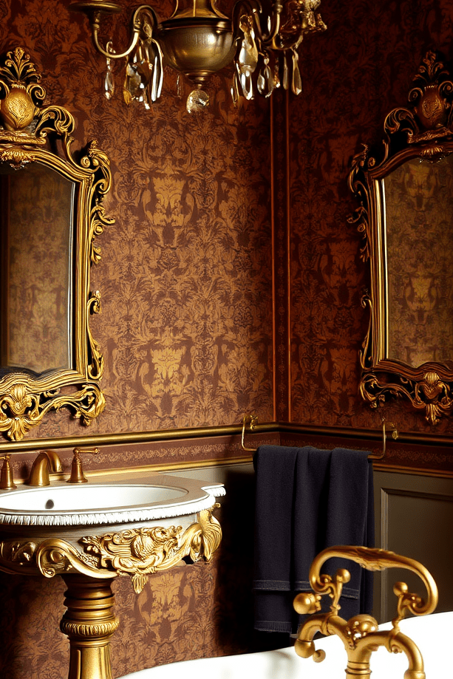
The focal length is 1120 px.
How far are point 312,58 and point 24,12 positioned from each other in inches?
41.8

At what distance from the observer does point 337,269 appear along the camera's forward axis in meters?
3.85

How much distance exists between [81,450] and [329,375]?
37.2 inches

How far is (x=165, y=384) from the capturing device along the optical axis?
3.70 meters

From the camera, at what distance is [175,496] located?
10.5 ft

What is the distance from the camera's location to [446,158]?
3.45 meters

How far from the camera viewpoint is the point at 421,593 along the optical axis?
3532 mm

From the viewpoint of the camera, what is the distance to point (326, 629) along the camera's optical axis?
1887 millimetres

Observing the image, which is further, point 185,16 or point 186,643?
point 186,643

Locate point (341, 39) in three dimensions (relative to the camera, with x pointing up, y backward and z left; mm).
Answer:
(1011, -3805, -386)

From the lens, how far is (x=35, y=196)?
11.0ft

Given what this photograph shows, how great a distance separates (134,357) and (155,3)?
3.79ft

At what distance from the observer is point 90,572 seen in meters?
2.86

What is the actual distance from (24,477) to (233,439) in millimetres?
832

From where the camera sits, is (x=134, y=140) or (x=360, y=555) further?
(x=134, y=140)

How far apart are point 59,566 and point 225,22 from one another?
1474mm

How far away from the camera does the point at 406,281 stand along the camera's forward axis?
11.8ft

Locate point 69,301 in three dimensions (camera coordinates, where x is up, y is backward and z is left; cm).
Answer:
(12, -345, 49)

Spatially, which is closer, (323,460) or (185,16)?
(185,16)

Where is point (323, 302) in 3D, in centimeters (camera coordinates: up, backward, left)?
(13, -390, -34)

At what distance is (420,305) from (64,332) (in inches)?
44.2
